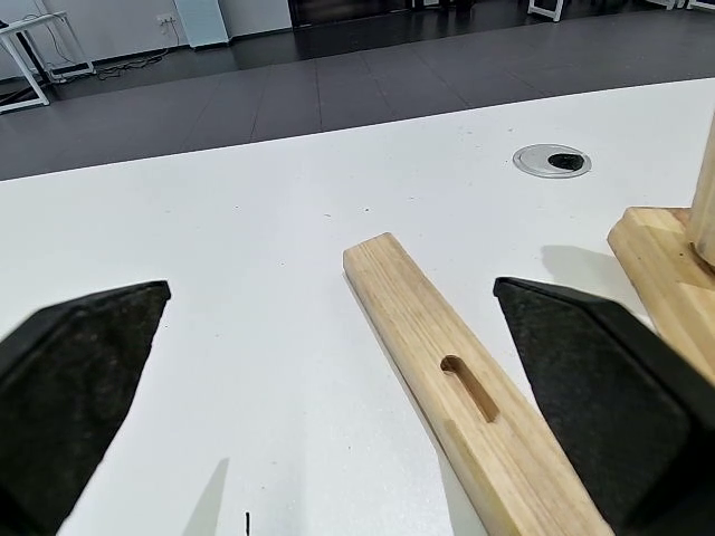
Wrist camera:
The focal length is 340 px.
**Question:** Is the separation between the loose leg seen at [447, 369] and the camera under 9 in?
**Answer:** yep

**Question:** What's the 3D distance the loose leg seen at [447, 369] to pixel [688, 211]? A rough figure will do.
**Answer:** Around 7 in, point to point.

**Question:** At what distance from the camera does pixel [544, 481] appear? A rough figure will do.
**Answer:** Somewhere near 5 in.

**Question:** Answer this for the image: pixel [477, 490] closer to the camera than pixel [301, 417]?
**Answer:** yep

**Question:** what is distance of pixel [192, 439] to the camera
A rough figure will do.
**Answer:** Pixel [192, 439] sits about 7 in away.

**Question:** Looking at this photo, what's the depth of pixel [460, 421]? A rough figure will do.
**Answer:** That's 5 in.

